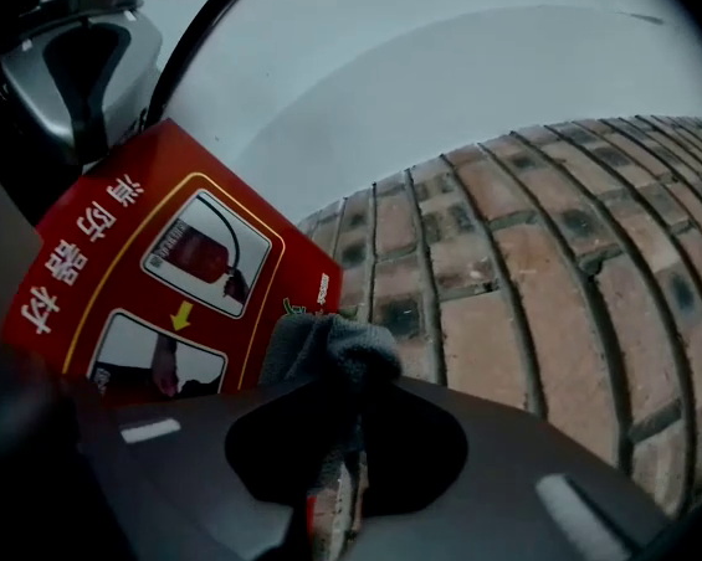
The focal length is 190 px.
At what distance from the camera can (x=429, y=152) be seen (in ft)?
0.806

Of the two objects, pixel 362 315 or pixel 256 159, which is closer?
pixel 362 315

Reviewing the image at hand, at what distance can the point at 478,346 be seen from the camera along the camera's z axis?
0.108 metres

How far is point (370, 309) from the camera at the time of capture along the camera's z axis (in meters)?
0.175

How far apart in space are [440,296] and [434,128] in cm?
25.4

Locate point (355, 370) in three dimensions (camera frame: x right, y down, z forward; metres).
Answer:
(0.003, 0.048, 0.094)

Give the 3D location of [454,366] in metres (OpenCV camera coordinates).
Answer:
(0.069, 0.058, 0.111)

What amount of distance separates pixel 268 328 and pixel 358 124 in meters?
0.297

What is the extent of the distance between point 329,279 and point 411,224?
0.374ft

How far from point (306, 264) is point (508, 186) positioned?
0.222 metres

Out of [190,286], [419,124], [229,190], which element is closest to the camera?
[190,286]

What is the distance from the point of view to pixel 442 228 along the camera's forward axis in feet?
0.573

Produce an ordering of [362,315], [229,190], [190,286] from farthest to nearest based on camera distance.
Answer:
[362,315], [229,190], [190,286]

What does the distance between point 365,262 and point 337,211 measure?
15.5cm

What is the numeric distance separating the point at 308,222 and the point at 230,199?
267mm

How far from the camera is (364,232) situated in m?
0.244

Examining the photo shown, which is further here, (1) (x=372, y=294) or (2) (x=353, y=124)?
(2) (x=353, y=124)

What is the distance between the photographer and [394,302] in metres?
0.165

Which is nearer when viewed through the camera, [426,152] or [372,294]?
[372,294]

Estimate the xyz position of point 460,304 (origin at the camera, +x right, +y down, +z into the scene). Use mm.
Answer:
(83, 19, 130)

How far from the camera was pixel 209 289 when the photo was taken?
0.088 metres

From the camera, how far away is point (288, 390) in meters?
0.076

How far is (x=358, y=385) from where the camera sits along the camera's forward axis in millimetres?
91
